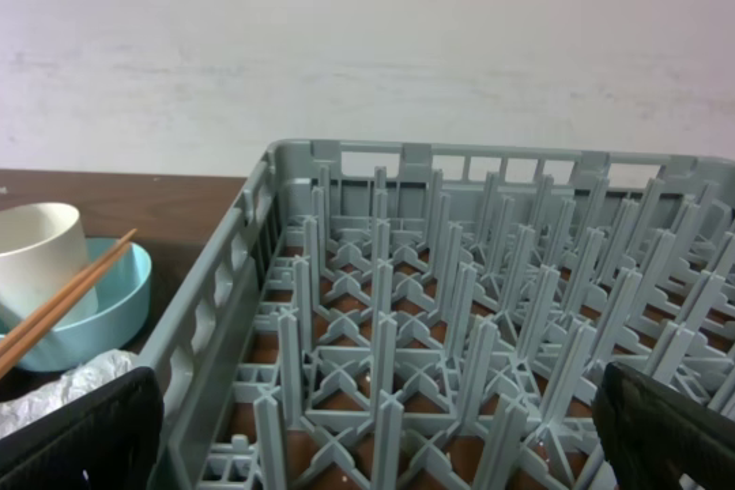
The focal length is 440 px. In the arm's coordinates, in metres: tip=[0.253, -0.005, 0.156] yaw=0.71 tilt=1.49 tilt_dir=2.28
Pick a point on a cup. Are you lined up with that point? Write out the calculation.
Cup: at (30, 253)
Spot straight below the gripper: below the picture
Gap right in the picture ~ -0.212 m
Gap up in the picture ~ 0.168 m
Picture right, in the arm's axes = (cos(yaw), sin(yaw)) = (cos(0.71), sin(0.71)) = (0.758, 0.652)
Picture up, in the arm's axes = (-sin(yaw), cos(yaw)) = (-0.652, 0.758)
Move = gap right * picture right + gap up * picture up = -0.212 * (0.758, 0.652) + 0.168 * (-0.652, 0.758) = (-0.270, -0.011) m
Target = tip + move = (0.253, -0.005) + (-0.270, -0.011) = (-0.017, -0.016) m
Length of the move = sqrt((-0.270)**2 + (-0.011)**2) = 0.270 m
Lined up (within 0.02 m)? 0.270 >= 0.02, so no
